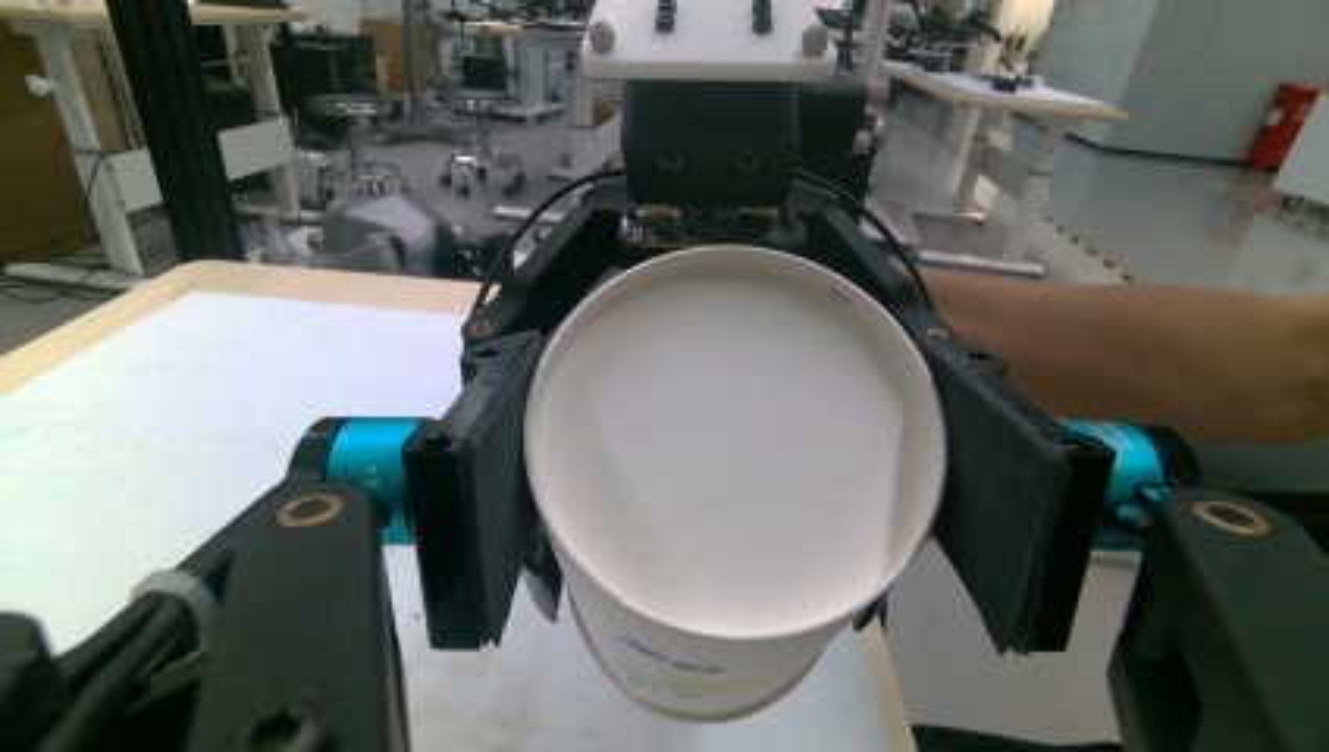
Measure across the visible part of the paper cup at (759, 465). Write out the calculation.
True size ≈ 4.8 cm
Endpoints: (552, 537), (938, 405)
Size in the image = √((938 − 552)² + (537 − 405)²) = 408 px
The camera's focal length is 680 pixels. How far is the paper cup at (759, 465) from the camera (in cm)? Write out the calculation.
Distance = focal length × true size / size in the image = 680 × 4.8 / 408 = 8.0 cm
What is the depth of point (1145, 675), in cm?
6.7
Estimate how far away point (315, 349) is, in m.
0.499
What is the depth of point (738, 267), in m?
0.086
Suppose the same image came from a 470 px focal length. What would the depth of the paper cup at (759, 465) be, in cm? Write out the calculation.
Distance = focal length × true size / size in the image = 470 × 4.8 / 408 = 5.5 cm
